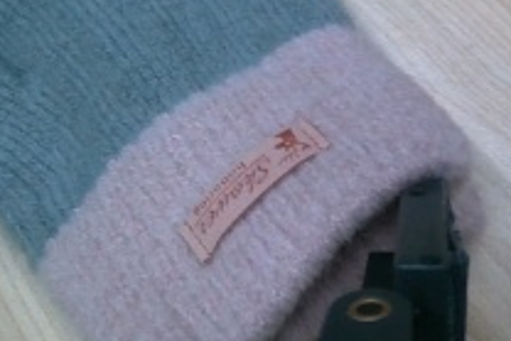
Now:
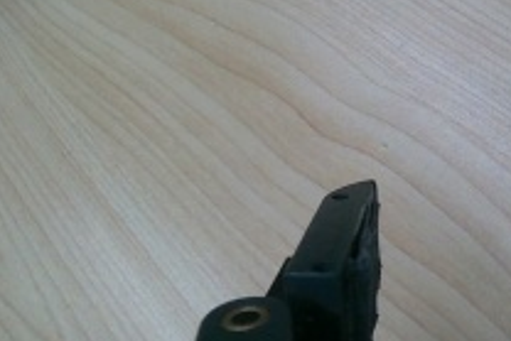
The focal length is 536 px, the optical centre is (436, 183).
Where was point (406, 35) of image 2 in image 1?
[477, 33]
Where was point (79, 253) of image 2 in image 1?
[11, 258]
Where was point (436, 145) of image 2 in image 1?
[503, 184]
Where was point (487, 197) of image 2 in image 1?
out of view
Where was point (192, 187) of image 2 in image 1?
hidden
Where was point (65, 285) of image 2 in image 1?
out of view
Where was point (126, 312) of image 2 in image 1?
out of view
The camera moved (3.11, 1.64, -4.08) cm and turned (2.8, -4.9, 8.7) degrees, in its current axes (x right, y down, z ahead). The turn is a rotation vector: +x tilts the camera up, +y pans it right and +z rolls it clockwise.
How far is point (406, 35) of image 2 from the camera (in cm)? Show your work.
In image 1: (477, 33)
Lens distortion: small
Without the rotation = (477, 33) rotated by (-2.8, 4.9, -8.7) degrees = (501, 52)
Shift in x = 501 − 406 = 95 px
Pixels from centre = 501 − 436 = 65 px
Depth = (focal length × move right − pixels from centre × move ahead) ÷ shift = (536 × 3.11 − 65 × (-4.08)) ÷ 95 = (1666.96 − (-265.2)) ÷ 95 = 1932.16 ÷ 95 = 20.3 cm
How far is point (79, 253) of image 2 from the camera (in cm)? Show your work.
In image 1: (11, 258)
Lens distortion: too large to triangulate
Depth ≈ 18.0 cm
